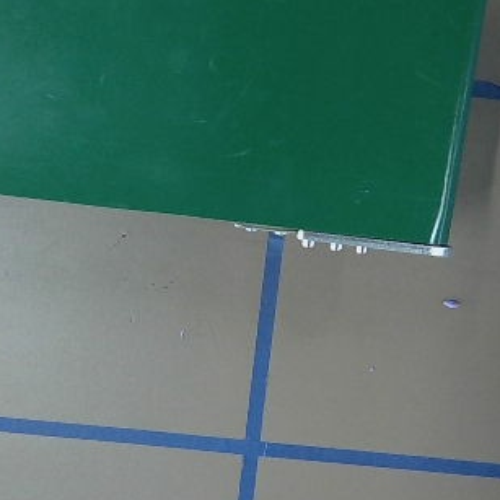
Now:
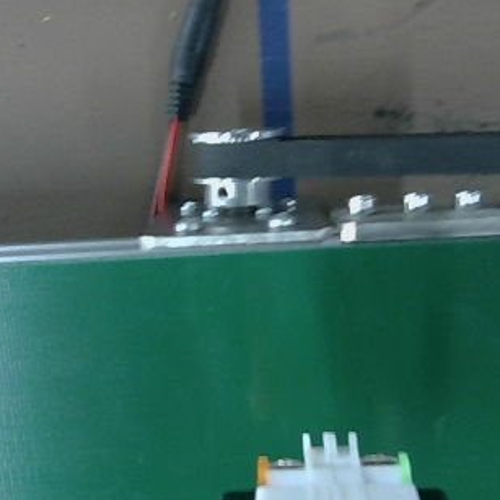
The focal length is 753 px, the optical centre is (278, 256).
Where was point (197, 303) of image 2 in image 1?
out of view
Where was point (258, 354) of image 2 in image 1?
out of view
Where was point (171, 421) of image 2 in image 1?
[232, 15]
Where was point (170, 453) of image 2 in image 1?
[228, 35]
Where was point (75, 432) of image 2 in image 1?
[180, 13]
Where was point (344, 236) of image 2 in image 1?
out of view
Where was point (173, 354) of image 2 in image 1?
out of view
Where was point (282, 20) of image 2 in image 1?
out of view
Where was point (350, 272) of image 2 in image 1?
out of view
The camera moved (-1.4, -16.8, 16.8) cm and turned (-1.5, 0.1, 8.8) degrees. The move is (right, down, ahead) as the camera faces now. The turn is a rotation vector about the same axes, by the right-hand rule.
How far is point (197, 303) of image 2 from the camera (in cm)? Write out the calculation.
Same point in image 1: out of view, so can't triangulate
Depth ≈ 19.6 cm
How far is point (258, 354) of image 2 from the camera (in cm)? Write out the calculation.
Same point in image 1: out of view, so can't triangulate
Depth ≈ 19.9 cm
